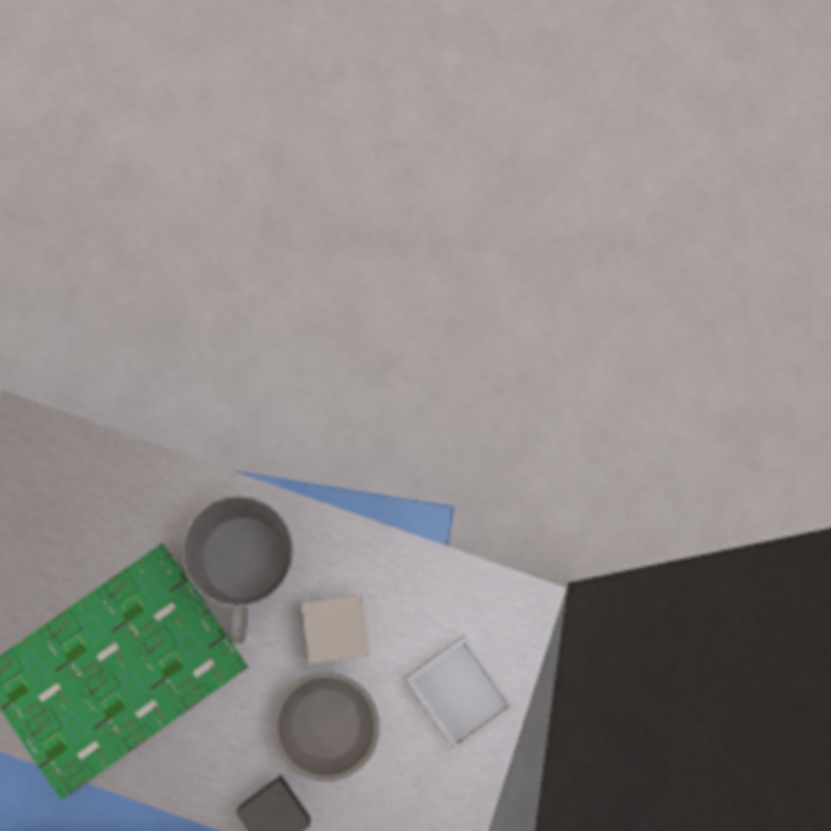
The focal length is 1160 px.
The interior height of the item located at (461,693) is 1.2cm.
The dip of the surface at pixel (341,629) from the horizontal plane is 0°.
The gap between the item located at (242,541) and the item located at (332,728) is 5.1cm.
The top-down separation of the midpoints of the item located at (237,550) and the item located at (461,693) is 20.8cm.
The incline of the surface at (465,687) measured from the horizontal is 0°.
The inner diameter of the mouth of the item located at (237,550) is 8.2cm.
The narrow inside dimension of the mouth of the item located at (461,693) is 5.2cm.
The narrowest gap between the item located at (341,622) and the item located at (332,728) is 0.8cm.
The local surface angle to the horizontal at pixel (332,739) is 0°.
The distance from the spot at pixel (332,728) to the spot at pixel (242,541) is 16.9cm.
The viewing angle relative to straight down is 12°.
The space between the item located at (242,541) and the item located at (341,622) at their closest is 2.0cm.
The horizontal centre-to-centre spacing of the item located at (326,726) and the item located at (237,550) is 15.0cm.
